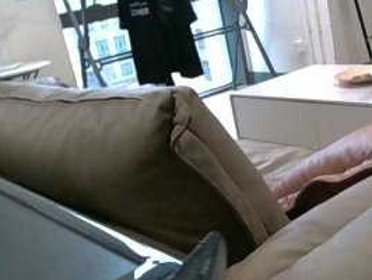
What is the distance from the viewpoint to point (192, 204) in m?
0.742

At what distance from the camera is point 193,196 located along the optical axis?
73.6cm

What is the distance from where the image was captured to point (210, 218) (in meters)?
0.748

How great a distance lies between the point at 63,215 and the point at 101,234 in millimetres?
71

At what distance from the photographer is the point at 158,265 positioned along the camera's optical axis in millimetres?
366

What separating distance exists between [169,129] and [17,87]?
57.7 centimetres

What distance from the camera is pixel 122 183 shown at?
2.507 ft

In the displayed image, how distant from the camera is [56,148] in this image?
2.930ft

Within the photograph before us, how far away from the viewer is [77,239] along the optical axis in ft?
1.451

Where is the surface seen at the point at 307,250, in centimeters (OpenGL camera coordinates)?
(14.0, -12.7, -63.0)

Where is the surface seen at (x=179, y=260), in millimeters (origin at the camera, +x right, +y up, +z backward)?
(-3, -77, -361)

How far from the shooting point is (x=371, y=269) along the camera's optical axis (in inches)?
20.74

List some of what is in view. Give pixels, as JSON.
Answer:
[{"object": "white coffee table", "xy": [347, 94]}]

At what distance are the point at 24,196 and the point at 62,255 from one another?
6.58 inches

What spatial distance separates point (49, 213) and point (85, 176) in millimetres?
311
